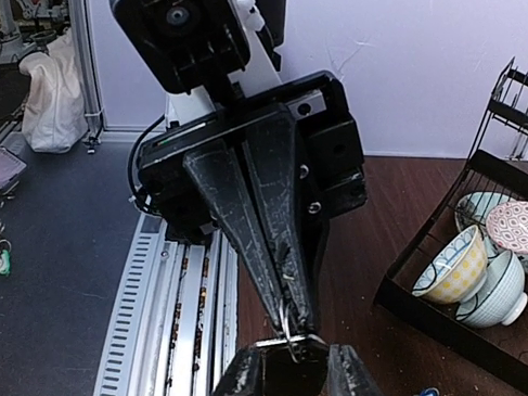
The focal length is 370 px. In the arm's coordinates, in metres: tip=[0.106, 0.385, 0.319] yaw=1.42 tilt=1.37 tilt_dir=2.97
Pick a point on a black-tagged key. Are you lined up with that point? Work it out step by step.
Black-tagged key: pixel (290, 376)
Going straight down, the gripper lands at: (289, 387)
Error right in the picture ≈ 0.000 m
Error up in the picture ≈ 0.004 m
Picture right, in the arm's axes = (cos(yaw), sin(yaw)) = (cos(1.42), sin(1.42)) = (0.150, 0.989)
Picture up, in the arm's axes = (-sin(yaw), cos(yaw)) = (-0.989, 0.150)
Move = error right · picture right + error up · picture up = 0.000 · (0.150, 0.989) + 0.004 · (-0.989, 0.150) = (-0.004, 0.001) m
New position = tip + move = (0.106, 0.385) + (-0.004, 0.001) = (0.102, 0.386) m
Length of the move = √((-0.004)² + 0.001²) = 0.004 m
Lined up (within 0.02 m)? 0.004 < 0.02, so yes
